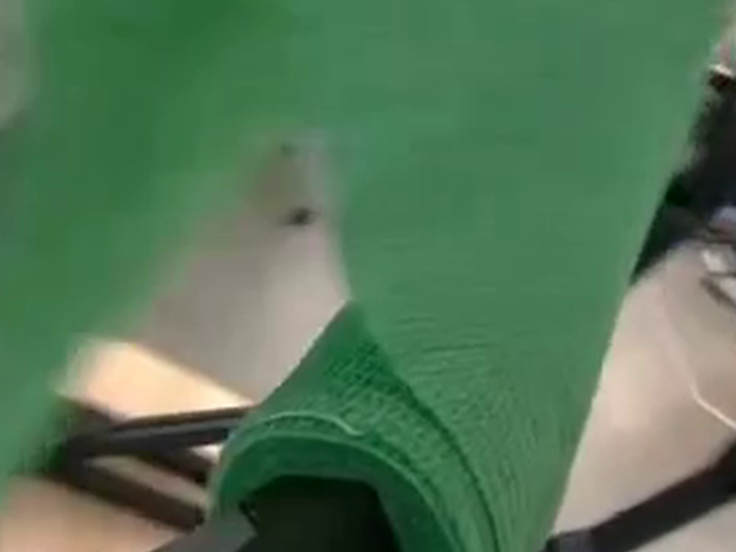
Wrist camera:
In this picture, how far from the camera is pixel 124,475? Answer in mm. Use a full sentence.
The camera sees pixel 124,475 at a depth of 748 mm.
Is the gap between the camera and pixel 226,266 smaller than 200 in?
yes
